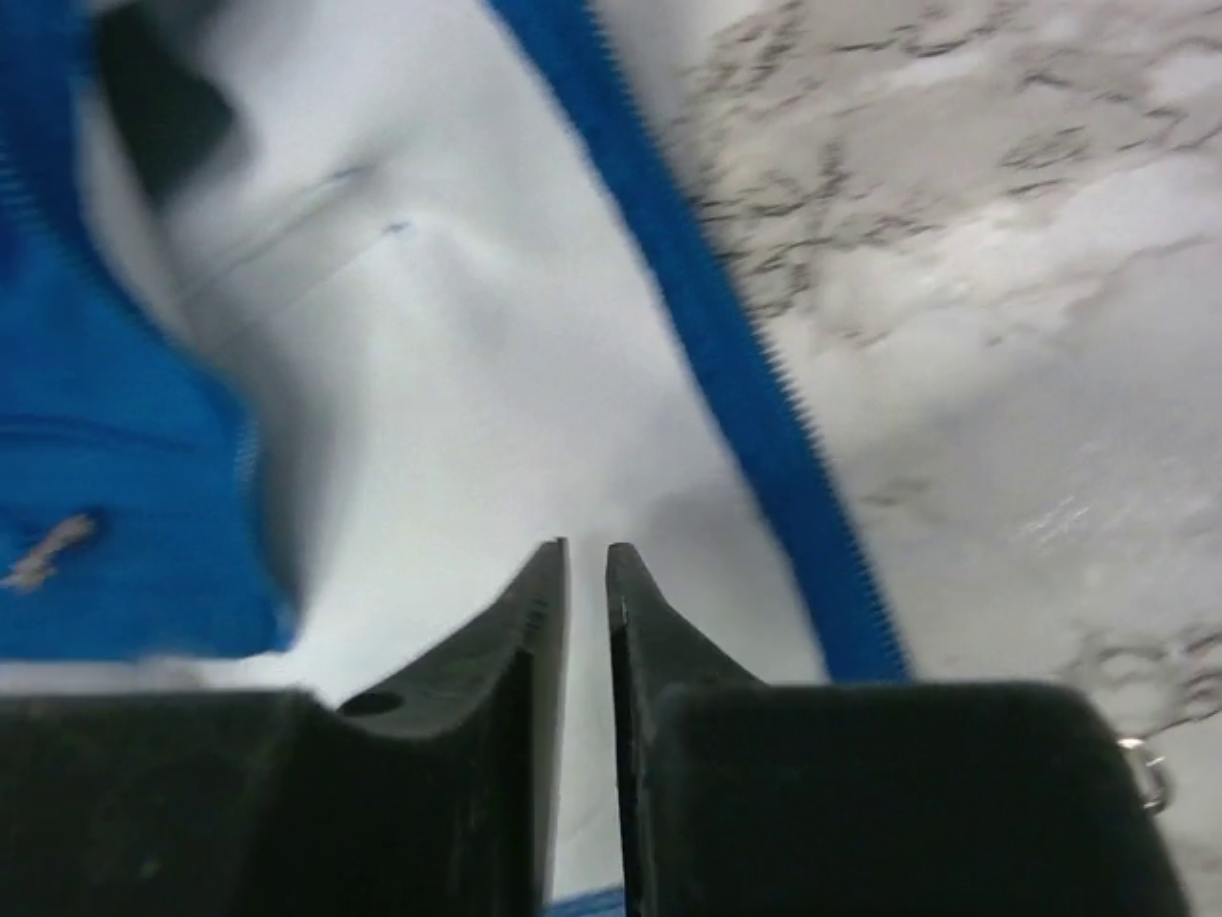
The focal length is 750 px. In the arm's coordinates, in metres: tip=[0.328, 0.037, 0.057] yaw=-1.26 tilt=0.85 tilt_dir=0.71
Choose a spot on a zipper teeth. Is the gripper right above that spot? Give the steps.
Zipper teeth: at (867, 577)
Spot straight below the gripper: (659, 526)
Gap right in the picture ≈ 0.050 m
Gap up in the picture ≈ -0.009 m
Picture right, in the arm's axes = (cos(yaw), sin(yaw)) = (cos(-1.26), sin(-1.26)) = (0.306, -0.952)
Picture up, in the arm's axes = (-sin(yaw), cos(yaw)) = (0.952, 0.306)
Move = gap right · picture right + gap up · picture up = 0.050 · (0.306, -0.952) + (-0.009) · (0.952, 0.306) = (0.007, -0.050) m
Target = tip + move = (0.328, 0.037) + (0.007, -0.050) = (0.335, -0.013) m
Distance to move = √(0.007² + (-0.050)²) = 0.050 m
Lined up (within 0.02 m)? 0.050 ≥ 0.02, so no
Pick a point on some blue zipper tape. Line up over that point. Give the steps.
Blue zipper tape: at (558, 33)
Spot straight below the gripper: (659, 526)
Gap right in the picture ≈ -0.004 m
Gap up in the picture ≈ 0.101 m
Picture right, in the arm's axes = (cos(yaw), sin(yaw)) = (cos(-1.26), sin(-1.26)) = (0.306, -0.952)
Picture up, in the arm's axes = (-sin(yaw), cos(yaw)) = (0.952, 0.306)
Move = gap right · picture right + gap up · picture up = -0.004 · (0.306, -0.952) + 0.101 · (0.952, 0.306) = (0.095, 0.035) m
Target = tip + move = (0.328, 0.037) + (0.095, 0.035) = (0.423, 0.072) m
Distance to move = √(0.095² + 0.035²) = 0.101 m
Lined up before moving (within 0.02 m)? 0.101 ≥ 0.02, so no
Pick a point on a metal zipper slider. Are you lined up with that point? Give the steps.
Metal zipper slider: at (31, 572)
Spot straight below the gripper: (659, 526)
Gap right in the picture ≈ -0.169 m
Gap up in the picture ≈ -0.015 m
Picture right, in the arm's axes = (cos(yaw), sin(yaw)) = (cos(-1.26), sin(-1.26)) = (0.306, -0.952)
Picture up, in the arm's axes = (-sin(yaw), cos(yaw)) = (0.952, 0.306)
Move = gap right · picture right + gap up · picture up = -0.169 · (0.306, -0.952) + (-0.015) · (0.952, 0.306) = (-0.066, 0.156) m
Target = tip + move = (0.328, 0.037) + (-0.066, 0.156) = (0.262, 0.193) m
Distance to move = √((-0.066)² + 0.156²) = 0.169 m
Lined up (within 0.02 m)? 0.169 ≥ 0.02, so no
